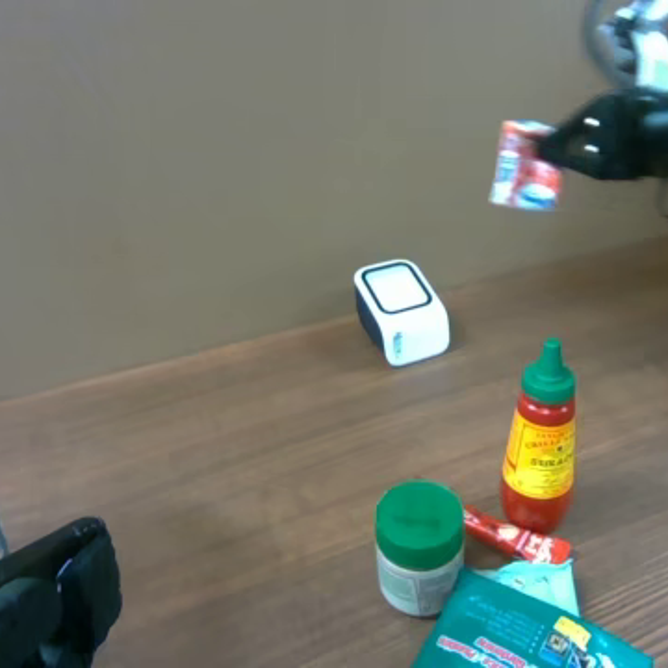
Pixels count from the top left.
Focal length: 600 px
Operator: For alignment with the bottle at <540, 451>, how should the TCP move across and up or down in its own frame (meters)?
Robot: It's 0.104 m right and 0.216 m down in the gripper's frame.
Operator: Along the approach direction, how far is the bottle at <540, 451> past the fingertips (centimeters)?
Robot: Roughly 31.3 cm ahead of the tips.
